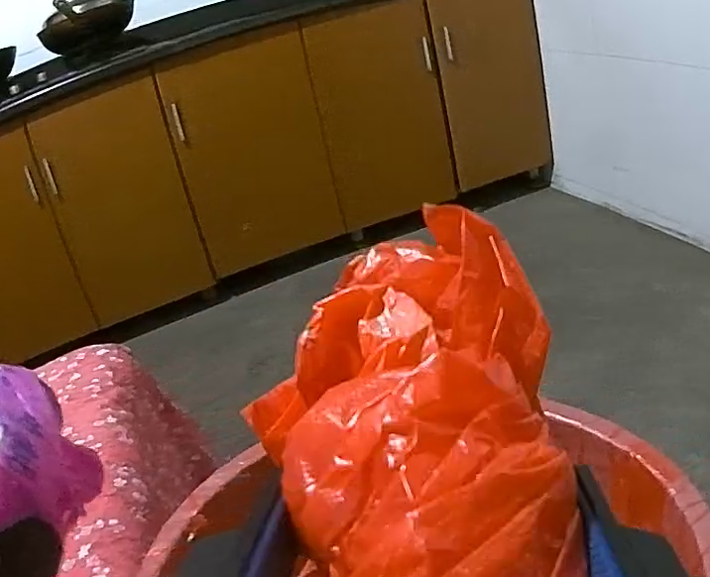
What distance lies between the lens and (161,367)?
1.55 meters

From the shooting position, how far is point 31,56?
5.906 ft

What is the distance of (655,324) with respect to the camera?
1185mm

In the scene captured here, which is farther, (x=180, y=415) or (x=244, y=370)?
(x=244, y=370)

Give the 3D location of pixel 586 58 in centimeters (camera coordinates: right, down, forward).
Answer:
(65.3, -68.2, 159.5)

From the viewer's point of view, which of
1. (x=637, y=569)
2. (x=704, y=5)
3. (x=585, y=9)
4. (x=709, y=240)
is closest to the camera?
(x=637, y=569)

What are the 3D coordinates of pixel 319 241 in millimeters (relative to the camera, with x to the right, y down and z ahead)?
(-106, -141, 1825)

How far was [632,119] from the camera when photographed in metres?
1.50

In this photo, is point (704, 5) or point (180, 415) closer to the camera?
point (180, 415)

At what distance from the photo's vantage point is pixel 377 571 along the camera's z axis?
0.09 m

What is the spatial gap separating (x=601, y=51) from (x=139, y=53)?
1.25 meters

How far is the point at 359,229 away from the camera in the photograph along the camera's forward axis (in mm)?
1847

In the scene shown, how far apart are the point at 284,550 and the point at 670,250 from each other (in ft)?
5.21

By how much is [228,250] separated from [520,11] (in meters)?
1.15

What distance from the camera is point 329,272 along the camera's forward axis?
179.5 cm

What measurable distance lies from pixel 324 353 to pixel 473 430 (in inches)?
1.45

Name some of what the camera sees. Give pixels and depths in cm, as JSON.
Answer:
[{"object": "orange bag", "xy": [437, 481], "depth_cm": 8.9}, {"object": "red basin", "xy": [675, 491], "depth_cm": 24.8}]

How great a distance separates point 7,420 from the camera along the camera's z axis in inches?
5.57
